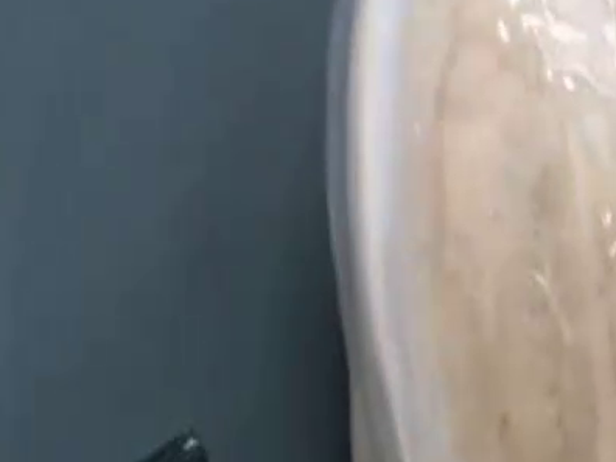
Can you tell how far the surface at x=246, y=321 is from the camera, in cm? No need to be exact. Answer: ~19cm
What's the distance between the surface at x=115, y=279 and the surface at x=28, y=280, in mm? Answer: ~18mm
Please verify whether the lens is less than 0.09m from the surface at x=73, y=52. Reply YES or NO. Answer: NO
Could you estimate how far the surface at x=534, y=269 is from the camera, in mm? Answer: ~215mm
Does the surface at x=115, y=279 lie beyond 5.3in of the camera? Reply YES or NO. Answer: YES
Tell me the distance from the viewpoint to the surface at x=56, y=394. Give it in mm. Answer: ~160mm
